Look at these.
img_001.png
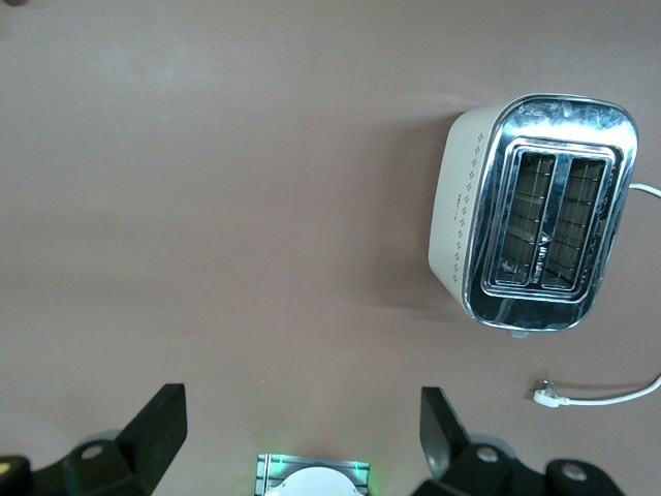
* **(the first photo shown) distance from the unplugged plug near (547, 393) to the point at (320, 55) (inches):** 24.9
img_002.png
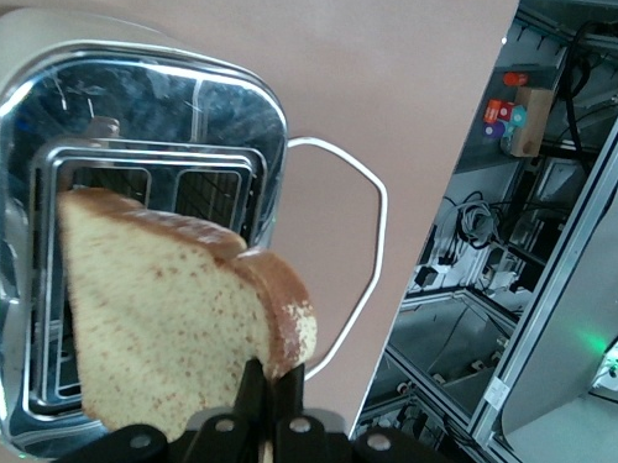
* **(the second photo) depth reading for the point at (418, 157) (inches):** 24.8
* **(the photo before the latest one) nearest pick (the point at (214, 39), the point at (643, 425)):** point at (214, 39)
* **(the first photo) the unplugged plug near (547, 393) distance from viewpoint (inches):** 25.7
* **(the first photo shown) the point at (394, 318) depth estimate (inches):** 24.8
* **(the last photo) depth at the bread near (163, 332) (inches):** 7.3
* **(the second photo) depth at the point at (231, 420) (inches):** 4.7
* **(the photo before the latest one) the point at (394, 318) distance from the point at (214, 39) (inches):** 18.7
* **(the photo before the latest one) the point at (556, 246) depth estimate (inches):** 18.5
